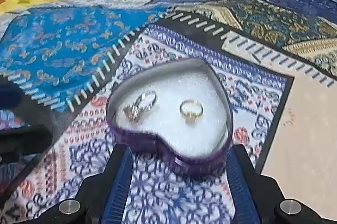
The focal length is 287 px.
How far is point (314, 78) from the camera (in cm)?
28.5
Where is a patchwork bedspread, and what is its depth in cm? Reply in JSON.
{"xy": [301, 36], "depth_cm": 31.7}
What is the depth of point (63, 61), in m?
0.309
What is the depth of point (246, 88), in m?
0.277
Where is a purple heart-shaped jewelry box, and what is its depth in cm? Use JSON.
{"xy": [175, 158], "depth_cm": 20.2}
